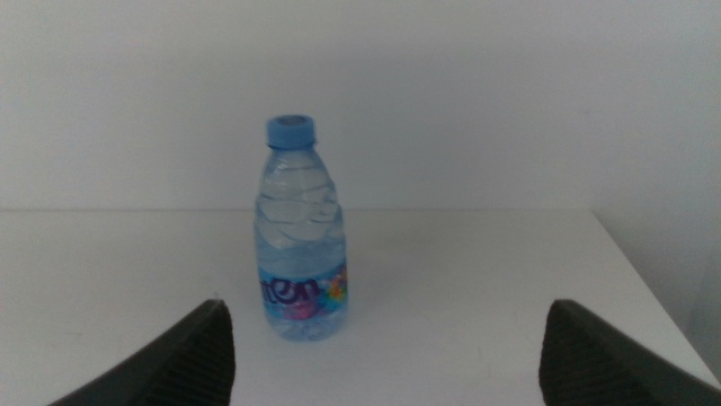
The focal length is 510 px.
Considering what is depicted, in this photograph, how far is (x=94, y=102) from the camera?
1.781 ft

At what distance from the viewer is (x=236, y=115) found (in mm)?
540

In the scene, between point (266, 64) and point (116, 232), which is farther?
point (116, 232)

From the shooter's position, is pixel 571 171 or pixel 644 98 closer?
pixel 644 98

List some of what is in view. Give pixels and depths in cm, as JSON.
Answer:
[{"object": "bottle", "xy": [301, 230], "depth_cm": 34.4}]

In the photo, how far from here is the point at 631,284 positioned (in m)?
0.442

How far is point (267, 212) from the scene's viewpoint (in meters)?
0.346

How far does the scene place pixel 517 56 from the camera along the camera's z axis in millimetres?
494

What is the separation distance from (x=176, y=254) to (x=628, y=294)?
0.415 m

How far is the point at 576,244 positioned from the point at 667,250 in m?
0.156

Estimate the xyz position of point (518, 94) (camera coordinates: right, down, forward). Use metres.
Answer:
(0.165, -0.111, 0.510)

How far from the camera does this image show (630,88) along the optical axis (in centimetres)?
50.0

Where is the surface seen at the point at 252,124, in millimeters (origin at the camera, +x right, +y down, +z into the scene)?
(-107, -86, 543)

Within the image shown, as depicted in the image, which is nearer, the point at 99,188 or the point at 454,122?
the point at 454,122

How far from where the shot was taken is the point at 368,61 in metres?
0.504

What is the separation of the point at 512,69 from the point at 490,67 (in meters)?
0.021

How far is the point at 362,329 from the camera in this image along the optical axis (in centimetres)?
39.6

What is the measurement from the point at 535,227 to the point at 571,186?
0.063 m
